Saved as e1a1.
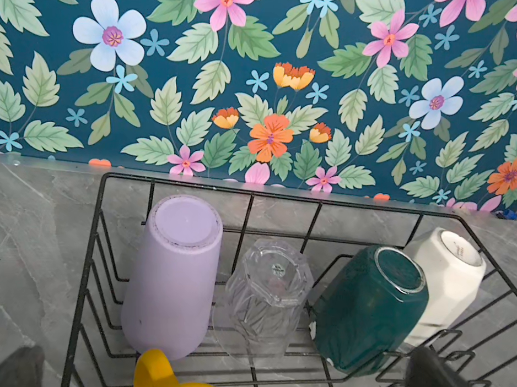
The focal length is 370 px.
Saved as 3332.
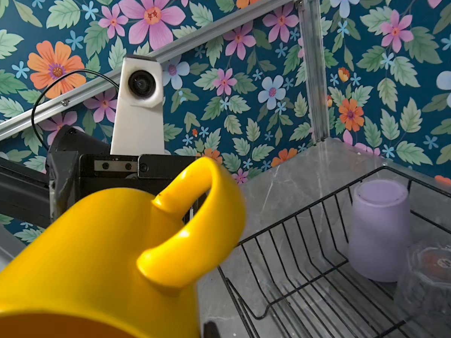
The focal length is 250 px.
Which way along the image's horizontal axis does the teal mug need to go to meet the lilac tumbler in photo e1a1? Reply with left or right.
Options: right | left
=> left
